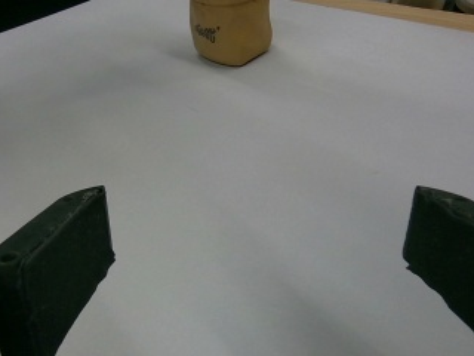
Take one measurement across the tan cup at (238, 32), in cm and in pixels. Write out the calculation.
Actual span ≈ 8.0 cm
Opposite edges: (191, 32), (271, 32)
Apparent span = 271 - 191 = 80 px
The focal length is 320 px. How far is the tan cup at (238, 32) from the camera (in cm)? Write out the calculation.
Depth = focal length · actual span / apparent span = 320 · 8.0 / 80 = 32.0 cm
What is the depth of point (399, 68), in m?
0.28
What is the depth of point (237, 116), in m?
0.26
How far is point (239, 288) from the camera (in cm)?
15.7
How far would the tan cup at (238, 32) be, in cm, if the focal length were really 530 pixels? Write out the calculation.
Depth = focal length · actual span / apparent span = 530 · 8.0 / 80 = 53.0 cm
